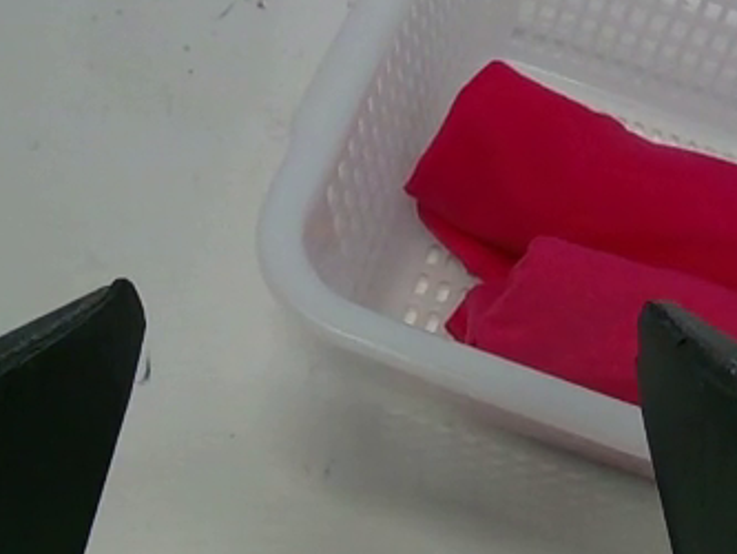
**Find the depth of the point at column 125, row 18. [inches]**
16.9 in.

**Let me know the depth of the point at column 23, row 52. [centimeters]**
41.2 cm.

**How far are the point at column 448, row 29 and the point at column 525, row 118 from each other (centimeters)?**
7.5 cm.

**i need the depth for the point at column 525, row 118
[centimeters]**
33.3 cm.

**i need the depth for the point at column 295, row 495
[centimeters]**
32.2 cm.

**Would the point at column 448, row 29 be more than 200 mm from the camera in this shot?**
Yes.

